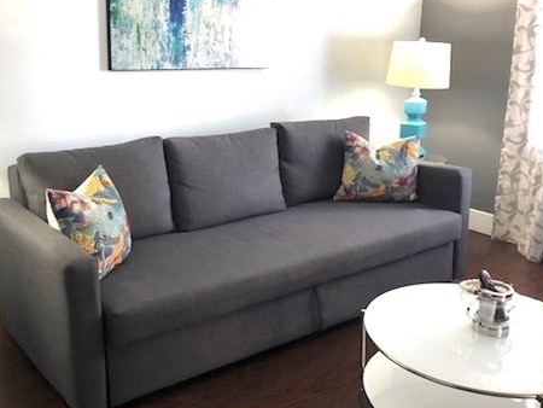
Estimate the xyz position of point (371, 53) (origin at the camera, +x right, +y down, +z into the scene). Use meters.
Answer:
(0.67, -1.01, 4.25)

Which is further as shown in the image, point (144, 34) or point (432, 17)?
point (432, 17)

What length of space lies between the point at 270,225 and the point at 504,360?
1.31 metres

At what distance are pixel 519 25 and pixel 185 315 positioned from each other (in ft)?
9.60

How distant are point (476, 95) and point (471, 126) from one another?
21 cm

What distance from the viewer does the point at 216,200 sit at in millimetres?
2993

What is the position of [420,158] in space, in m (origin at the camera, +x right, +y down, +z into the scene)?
(0.94, -0.29, 4.00)

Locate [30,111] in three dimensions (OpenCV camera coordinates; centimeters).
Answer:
(-110, -42, 278)

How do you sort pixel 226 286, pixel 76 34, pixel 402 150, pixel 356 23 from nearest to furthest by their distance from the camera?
pixel 226 286 → pixel 76 34 → pixel 402 150 → pixel 356 23

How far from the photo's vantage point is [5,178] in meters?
2.77

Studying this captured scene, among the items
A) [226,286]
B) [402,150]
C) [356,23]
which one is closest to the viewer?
[226,286]

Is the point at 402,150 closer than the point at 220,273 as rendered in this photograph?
No

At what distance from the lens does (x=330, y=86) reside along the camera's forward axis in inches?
159

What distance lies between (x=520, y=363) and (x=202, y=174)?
162 cm

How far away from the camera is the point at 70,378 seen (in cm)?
208

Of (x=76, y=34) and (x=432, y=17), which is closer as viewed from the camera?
(x=76, y=34)

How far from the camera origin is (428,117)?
15.3 ft

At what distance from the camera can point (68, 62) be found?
2.84 metres

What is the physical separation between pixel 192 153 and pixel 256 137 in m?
0.43

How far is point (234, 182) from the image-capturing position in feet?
10.1

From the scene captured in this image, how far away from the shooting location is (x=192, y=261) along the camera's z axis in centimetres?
250

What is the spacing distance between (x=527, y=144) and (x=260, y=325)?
93.2 inches

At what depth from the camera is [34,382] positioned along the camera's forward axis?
2.37 m
